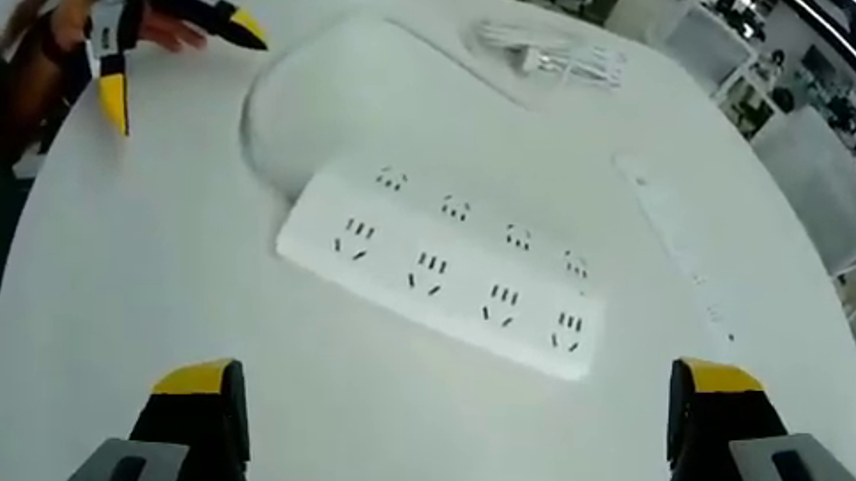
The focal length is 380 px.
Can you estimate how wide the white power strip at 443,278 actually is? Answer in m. 0.072 metres
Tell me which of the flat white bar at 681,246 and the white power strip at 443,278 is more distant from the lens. The flat white bar is further.
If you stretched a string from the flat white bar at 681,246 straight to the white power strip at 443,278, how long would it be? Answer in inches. My estimate is 11.2 inches.
